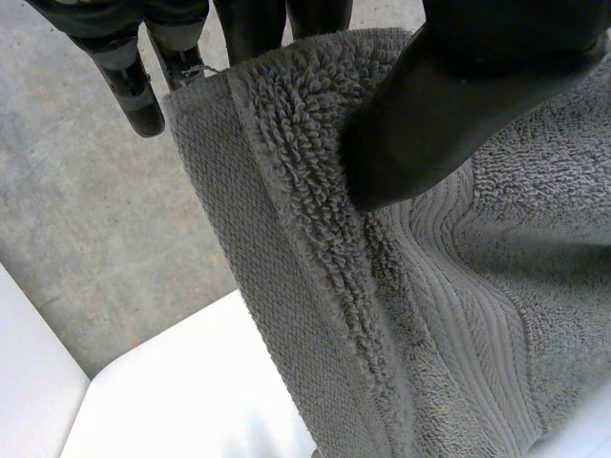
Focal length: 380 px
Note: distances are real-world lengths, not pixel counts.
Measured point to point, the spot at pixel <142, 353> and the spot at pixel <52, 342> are 13.2 cm apart.
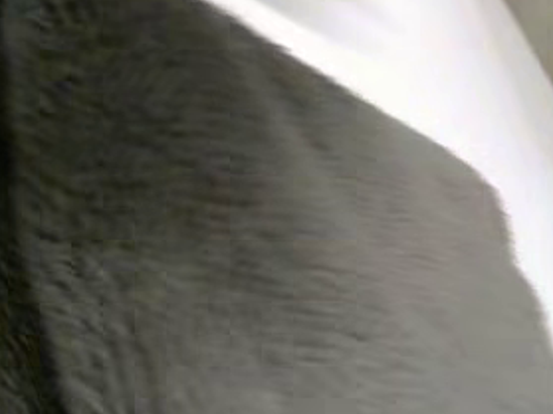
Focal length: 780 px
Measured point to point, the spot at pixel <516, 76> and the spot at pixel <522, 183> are 19.6 cm apart.
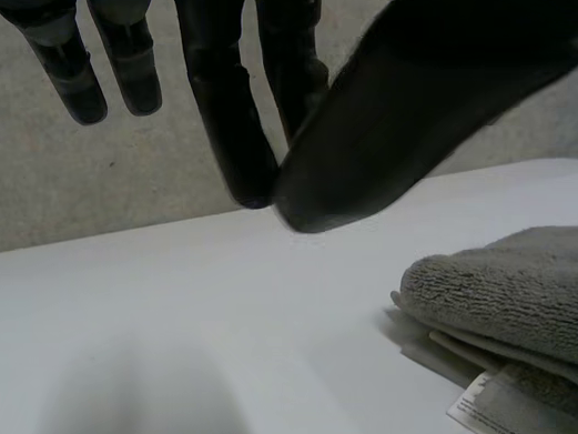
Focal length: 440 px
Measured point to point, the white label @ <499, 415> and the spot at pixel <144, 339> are 24.7 cm apart.
